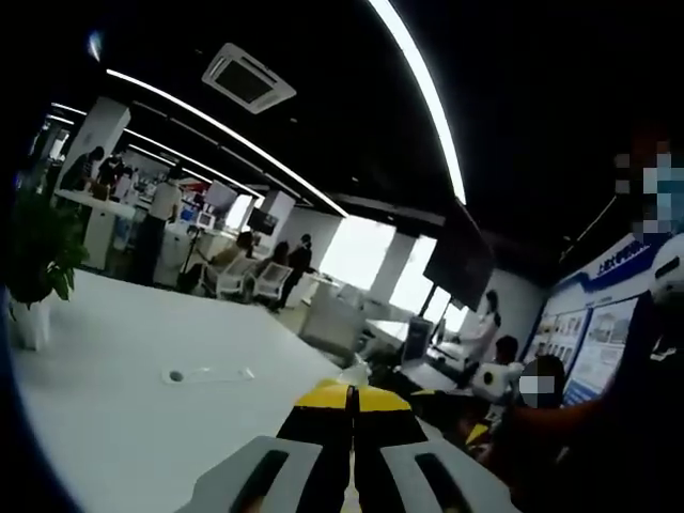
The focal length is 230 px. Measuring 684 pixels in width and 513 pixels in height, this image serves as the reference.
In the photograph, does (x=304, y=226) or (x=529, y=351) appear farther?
(x=304, y=226)

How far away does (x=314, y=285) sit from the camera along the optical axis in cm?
466.0

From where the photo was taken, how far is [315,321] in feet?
5.391

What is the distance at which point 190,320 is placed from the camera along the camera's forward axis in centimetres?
69.8

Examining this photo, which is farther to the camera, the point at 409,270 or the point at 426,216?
the point at 409,270

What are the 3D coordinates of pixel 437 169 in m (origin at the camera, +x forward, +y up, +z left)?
(2.741, 1.528, -1.176)

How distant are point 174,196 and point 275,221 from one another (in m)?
1.937

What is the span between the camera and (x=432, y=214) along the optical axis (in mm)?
4087

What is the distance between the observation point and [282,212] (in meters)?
6.066

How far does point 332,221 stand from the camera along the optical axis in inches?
238.89

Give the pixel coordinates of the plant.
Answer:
(34, 267)

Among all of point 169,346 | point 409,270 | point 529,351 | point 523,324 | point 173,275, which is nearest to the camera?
point 169,346

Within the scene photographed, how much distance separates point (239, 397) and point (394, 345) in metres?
1.850

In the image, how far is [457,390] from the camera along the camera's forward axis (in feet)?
1.209

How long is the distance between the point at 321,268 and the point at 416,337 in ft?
16.852

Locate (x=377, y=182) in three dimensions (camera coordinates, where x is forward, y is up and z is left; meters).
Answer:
(3.849, 1.760, -0.446)

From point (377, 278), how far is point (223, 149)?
4.810 m

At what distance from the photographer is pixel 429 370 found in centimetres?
107.7
